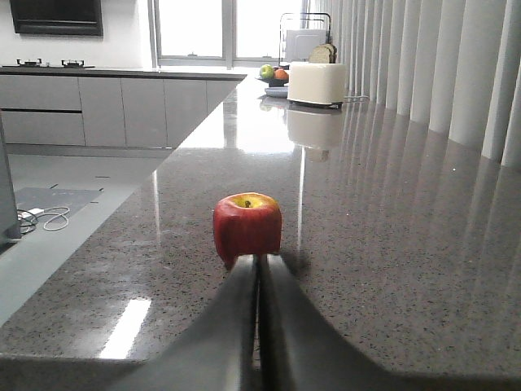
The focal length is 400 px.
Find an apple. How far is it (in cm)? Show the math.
Pixel: (247, 226)
Endpoints: (214, 238), (281, 215)
Span in the image = sqrt((281 - 214)^2 + (238 - 215)^2) = 71 px
Physical span ≈ 7.0 cm
Distance = focal length * physical span / span in the image = 400 * 7.0 / 71 = 39.4 cm
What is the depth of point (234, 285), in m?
0.096
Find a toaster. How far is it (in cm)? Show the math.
Pixel: (318, 82)
Endpoints: (289, 82), (344, 85)
Span in the image = sqrt((344 - 289)^2 + (85 - 82)^2) = 55 px
Physical span ≈ 22.2 cm
Distance = focal length * physical span / span in the image = 400 * 22.2 / 55 = 161.5 cm
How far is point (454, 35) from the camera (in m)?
1.035
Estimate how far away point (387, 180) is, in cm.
67.9
